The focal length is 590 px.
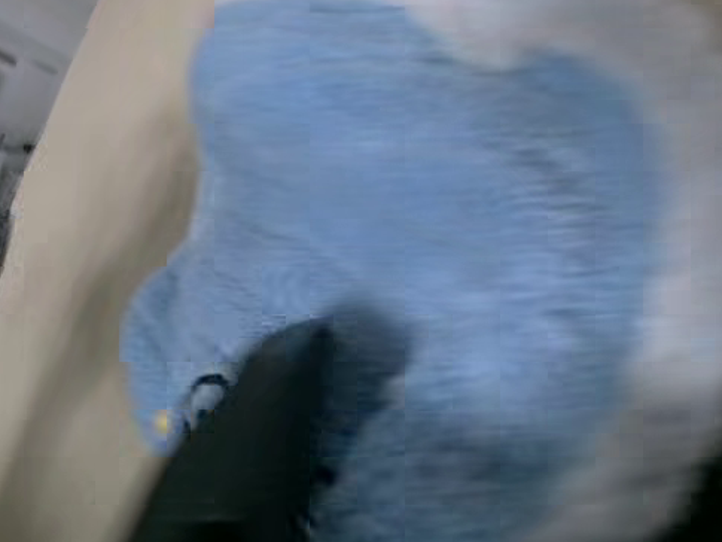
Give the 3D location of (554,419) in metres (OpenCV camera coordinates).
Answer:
(0.022, 0.017, 0.066)

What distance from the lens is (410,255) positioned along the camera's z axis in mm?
93

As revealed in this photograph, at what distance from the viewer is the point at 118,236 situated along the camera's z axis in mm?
313

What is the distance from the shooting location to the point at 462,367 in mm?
77

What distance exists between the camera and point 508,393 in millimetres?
71

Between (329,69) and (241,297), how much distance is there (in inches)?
1.92

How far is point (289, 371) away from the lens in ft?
0.25

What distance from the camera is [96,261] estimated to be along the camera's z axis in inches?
12.86

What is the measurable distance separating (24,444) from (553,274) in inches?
13.34

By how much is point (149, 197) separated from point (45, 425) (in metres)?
0.13

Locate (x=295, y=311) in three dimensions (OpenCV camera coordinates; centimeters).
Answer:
(-1.2, 0.8, 11.0)

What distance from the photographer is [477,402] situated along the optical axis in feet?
0.24

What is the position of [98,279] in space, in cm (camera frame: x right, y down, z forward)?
(-13.6, 0.4, 31.4)

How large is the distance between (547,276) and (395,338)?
0.088 ft

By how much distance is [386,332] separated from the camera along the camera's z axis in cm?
9.1

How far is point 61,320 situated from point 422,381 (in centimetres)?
31.4

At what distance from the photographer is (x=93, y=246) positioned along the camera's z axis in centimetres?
33.7

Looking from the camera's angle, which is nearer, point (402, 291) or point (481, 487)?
point (481, 487)
